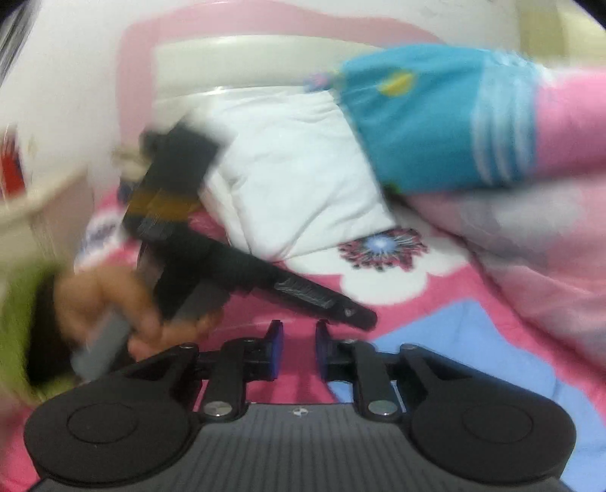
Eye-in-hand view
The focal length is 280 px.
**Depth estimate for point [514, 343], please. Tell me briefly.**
Point [514, 343] lies at roughly 20.3 cm from the camera.

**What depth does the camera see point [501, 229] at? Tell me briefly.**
In this image, the depth of point [501, 229] is roughly 26.4 cm.

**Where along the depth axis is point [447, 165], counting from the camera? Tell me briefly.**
The z-distance from the camera to point [447, 165] is 31.6 cm.

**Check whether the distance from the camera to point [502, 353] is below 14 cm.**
no

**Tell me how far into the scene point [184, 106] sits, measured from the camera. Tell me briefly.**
The range from the camera to point [184, 106] is 77.0 cm.

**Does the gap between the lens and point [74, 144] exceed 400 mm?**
yes

